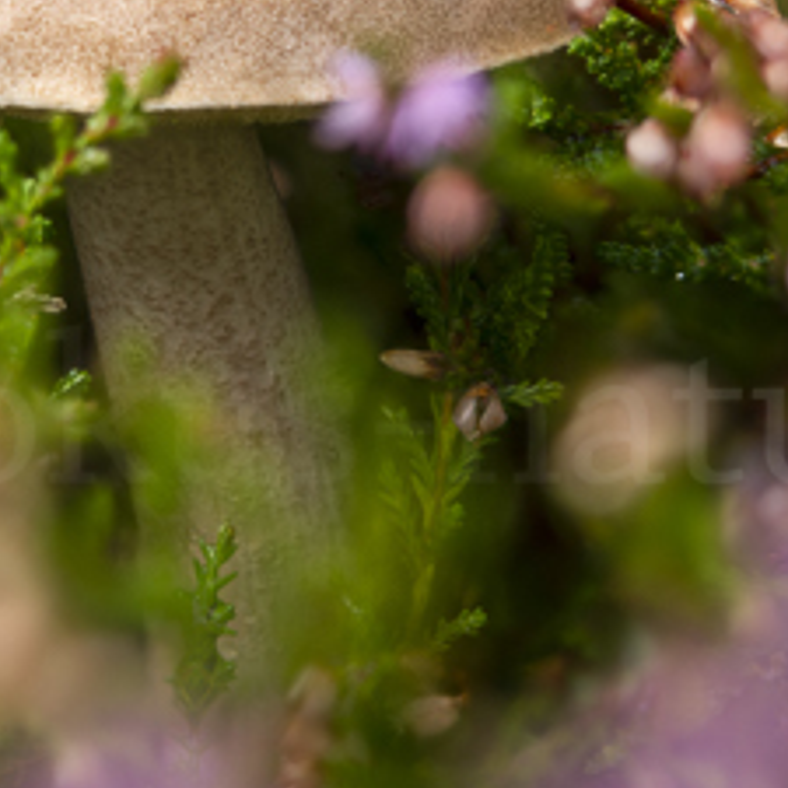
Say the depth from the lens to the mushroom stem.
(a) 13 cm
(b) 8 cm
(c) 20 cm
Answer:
a
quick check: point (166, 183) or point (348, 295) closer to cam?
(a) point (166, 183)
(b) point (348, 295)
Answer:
a
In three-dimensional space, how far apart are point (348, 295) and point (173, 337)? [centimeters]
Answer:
2 cm
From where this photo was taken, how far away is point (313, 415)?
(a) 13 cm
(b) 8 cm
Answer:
a
